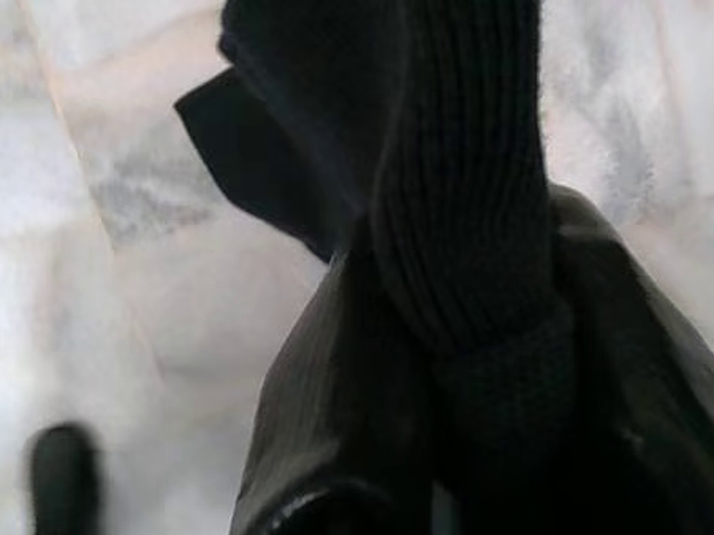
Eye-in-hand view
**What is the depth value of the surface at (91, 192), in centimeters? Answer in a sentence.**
The surface at (91, 192) has a depth from the camera of 69.3 centimeters.

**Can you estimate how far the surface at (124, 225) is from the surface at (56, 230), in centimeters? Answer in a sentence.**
The real-world distance between the surface at (56, 230) and the surface at (124, 225) is approximately 7.3 centimeters.

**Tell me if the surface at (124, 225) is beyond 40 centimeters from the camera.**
yes

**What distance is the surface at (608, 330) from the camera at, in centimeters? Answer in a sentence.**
Along the camera's viewing axis, the surface at (608, 330) is 6.2 centimeters out.

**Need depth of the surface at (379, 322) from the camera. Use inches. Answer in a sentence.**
Looking through the camera, the surface at (379, 322) is about 2.5 inches away.

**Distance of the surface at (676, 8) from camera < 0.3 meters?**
no

